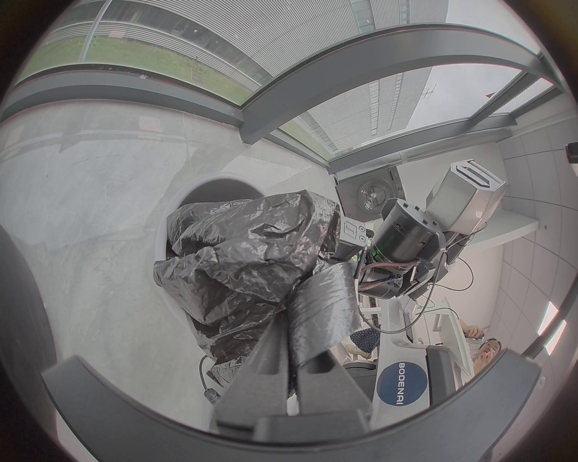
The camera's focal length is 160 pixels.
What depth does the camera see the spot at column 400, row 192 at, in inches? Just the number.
64.0
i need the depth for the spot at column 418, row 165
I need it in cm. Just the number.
148.8
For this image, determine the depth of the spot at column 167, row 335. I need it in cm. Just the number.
23.3
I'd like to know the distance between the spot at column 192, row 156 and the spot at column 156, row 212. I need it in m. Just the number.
0.186
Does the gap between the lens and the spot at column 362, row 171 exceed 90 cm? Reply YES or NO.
YES
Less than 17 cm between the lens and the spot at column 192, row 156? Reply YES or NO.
NO
